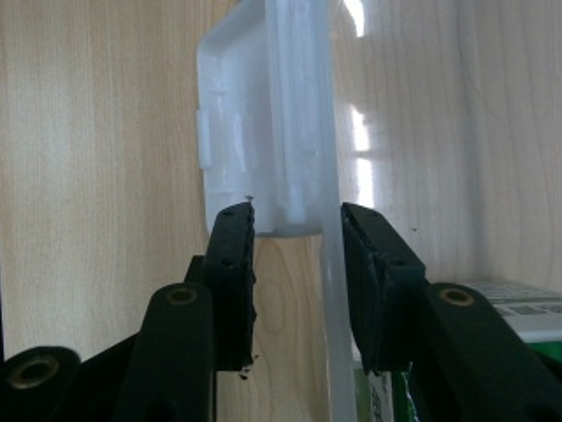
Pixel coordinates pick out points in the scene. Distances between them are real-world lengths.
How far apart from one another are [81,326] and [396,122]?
0.585 feet

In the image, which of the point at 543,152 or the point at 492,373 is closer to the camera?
the point at 492,373

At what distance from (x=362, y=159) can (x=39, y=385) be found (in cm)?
15.6

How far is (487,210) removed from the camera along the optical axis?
18.1 centimetres

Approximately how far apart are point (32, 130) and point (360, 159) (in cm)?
15.9

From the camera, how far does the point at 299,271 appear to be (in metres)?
0.179

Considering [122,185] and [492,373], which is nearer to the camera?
[492,373]

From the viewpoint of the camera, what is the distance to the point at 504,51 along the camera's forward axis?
0.600 ft

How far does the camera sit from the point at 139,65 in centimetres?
18.1

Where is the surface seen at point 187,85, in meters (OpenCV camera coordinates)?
(-0.045, -0.060, 0.181)

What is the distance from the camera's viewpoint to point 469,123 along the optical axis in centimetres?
18.2

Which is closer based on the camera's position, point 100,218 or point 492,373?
point 492,373

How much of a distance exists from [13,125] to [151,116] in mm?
69

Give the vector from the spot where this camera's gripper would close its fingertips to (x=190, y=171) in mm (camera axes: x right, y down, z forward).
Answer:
(-47, -27, 68)

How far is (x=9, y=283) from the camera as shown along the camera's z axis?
178 millimetres

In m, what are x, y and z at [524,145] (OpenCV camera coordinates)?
(0.113, -0.031, 0.182)

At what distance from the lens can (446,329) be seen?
6.3cm

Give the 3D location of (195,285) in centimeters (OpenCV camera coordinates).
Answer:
(-1.7, 1.5, 7.4)

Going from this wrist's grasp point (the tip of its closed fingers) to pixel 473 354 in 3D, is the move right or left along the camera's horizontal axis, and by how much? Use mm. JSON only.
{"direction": "right", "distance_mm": 25}

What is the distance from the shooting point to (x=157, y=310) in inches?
2.61

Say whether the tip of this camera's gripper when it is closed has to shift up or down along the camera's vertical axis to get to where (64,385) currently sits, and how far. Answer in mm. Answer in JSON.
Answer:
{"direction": "down", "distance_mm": 17}

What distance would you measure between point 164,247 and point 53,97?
0.091 m

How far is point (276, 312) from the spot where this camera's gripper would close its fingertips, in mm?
77

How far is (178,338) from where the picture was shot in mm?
60

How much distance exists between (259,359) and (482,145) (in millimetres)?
145
